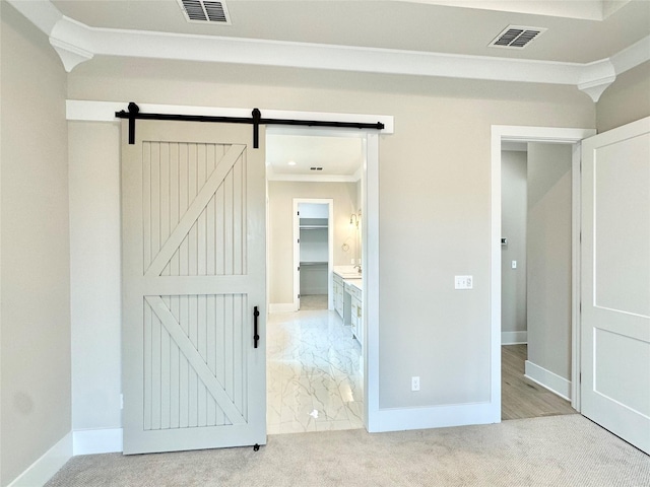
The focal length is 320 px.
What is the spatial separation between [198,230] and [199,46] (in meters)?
1.30

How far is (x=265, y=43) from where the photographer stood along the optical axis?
7.54ft

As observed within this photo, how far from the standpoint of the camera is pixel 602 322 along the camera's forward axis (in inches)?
100

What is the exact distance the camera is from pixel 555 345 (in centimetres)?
317

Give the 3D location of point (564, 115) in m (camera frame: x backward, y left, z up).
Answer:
(-2.71, -2.00, 1.07)

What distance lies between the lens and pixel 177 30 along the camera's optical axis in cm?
218

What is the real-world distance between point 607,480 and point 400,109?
9.16ft

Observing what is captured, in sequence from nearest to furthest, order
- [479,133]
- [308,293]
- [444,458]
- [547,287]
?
[444,458] → [479,133] → [547,287] → [308,293]

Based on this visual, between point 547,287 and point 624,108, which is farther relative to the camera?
point 547,287

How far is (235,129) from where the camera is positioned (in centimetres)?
232

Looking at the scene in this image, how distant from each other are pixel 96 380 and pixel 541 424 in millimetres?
3387

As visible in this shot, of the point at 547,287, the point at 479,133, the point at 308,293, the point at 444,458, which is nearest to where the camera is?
the point at 444,458

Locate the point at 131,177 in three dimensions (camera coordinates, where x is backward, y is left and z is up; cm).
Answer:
(-223, 133, 46)

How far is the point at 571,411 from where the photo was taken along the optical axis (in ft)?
9.17

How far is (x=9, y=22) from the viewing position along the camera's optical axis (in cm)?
175

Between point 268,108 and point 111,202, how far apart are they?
131 centimetres

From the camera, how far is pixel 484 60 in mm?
2527

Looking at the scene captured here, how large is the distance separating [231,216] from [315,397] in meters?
1.97

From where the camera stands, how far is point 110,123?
2.27m

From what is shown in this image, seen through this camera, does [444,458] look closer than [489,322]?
Yes

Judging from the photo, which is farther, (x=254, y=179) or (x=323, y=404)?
(x=323, y=404)

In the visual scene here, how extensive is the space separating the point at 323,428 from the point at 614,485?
1.86 meters

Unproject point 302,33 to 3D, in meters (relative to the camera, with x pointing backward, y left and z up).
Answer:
(-2.21, 0.16, 1.43)
